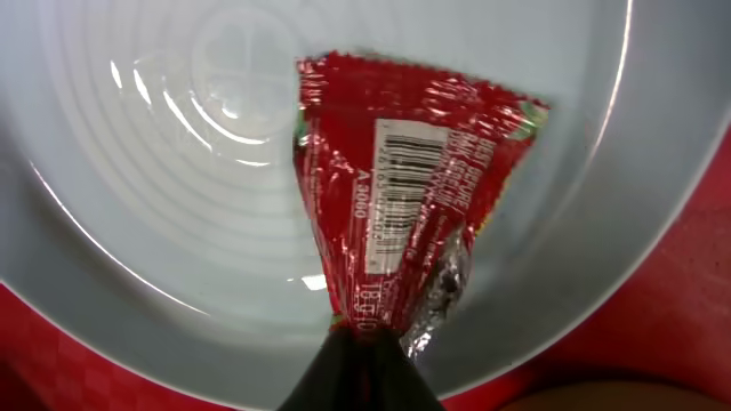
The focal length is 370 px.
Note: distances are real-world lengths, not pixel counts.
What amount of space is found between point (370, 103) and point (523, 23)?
3.5 centimetres

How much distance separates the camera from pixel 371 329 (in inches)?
3.23

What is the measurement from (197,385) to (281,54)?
10.1 centimetres

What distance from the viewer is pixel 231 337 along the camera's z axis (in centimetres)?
12.1

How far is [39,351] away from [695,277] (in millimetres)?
231

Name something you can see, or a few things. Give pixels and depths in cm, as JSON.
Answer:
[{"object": "pale plate", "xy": [150, 228], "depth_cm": 11.2}, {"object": "red sauce packet", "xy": [399, 195], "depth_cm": 8.4}]

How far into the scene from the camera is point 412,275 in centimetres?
8.4

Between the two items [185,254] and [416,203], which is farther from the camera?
[185,254]

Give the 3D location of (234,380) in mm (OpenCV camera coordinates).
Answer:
(-40, 55, 115)

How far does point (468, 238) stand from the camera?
3.50 inches

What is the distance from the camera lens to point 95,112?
10.1cm

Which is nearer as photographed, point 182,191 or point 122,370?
point 182,191

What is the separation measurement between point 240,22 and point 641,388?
0.14m

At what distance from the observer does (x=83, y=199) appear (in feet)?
0.37

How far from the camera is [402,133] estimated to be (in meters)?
0.08

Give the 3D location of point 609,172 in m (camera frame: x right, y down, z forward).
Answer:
(0.055, -0.007, 0.081)

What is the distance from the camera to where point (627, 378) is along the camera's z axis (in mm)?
107

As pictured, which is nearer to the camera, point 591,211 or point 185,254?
point 591,211
